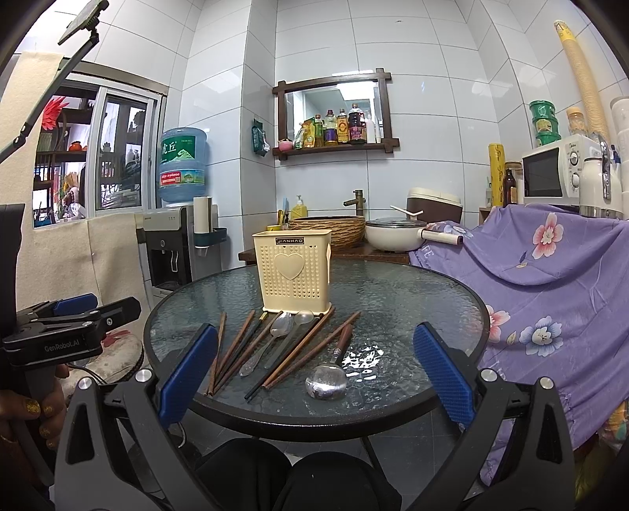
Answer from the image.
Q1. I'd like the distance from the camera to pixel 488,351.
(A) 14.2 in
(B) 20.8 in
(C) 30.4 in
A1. B

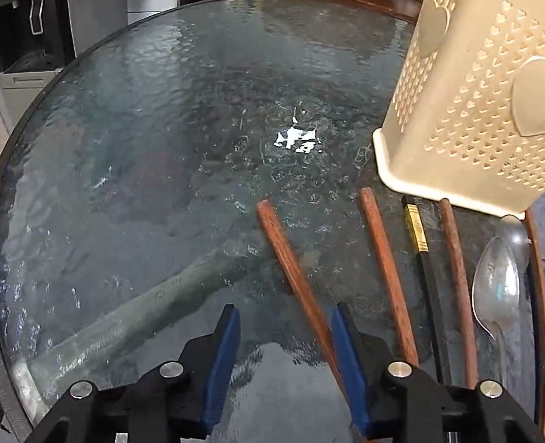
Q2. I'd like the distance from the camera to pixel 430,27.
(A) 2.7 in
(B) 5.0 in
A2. B

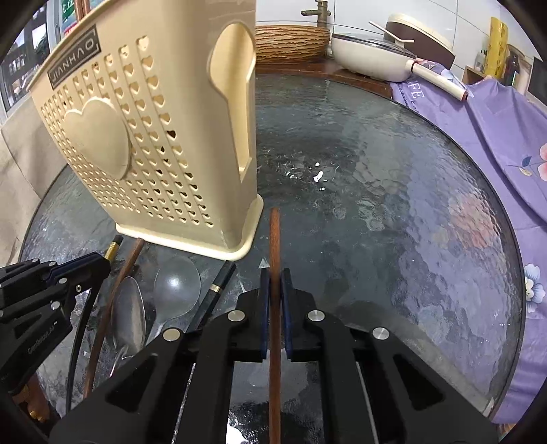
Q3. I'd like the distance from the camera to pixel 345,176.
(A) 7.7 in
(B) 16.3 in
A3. A

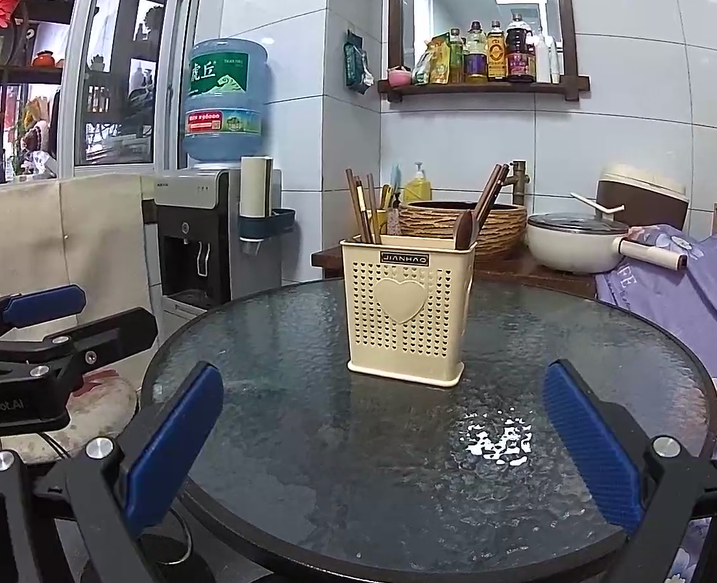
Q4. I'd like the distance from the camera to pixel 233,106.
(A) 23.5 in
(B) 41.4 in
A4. B

